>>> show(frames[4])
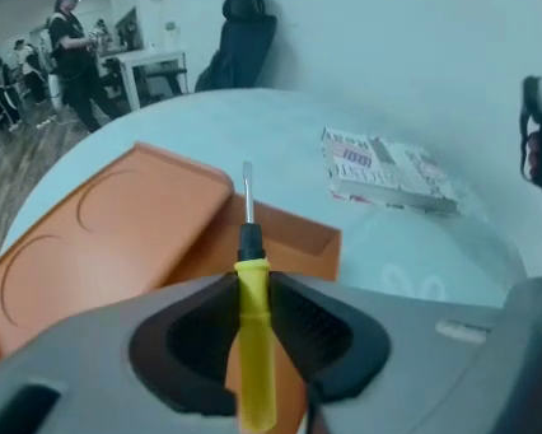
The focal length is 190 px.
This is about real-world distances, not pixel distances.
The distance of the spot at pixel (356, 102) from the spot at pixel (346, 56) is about 0.178 m.
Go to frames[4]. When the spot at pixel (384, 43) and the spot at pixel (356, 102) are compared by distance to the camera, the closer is the spot at pixel (384, 43).
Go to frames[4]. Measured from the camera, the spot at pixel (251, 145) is 0.383 m away.
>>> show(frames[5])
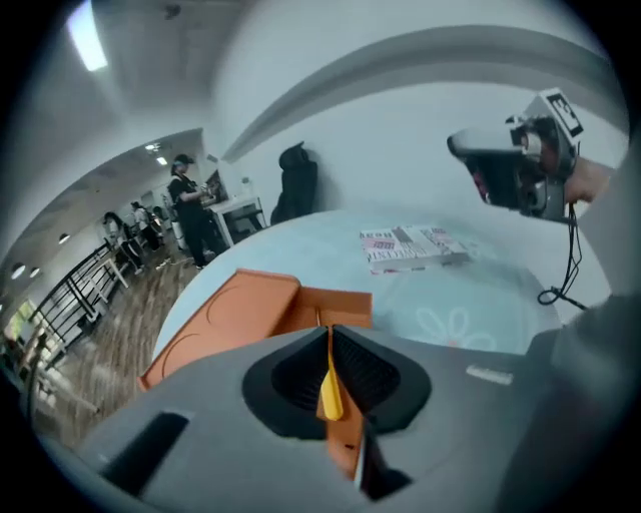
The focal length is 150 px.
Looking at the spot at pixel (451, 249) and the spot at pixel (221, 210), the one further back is the spot at pixel (221, 210).
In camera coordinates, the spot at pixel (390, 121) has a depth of 0.532 m.
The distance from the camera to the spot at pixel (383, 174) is 0.694 m.
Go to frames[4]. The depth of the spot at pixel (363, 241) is 0.282 m.
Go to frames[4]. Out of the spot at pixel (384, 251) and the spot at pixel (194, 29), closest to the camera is the spot at pixel (384, 251).
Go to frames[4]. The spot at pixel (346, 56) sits 0.545 m from the camera.
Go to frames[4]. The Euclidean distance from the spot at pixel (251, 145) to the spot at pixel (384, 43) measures 0.588 m.
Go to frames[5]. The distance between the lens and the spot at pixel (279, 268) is 0.389 m.
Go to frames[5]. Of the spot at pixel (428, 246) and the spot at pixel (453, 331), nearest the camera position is the spot at pixel (453, 331).
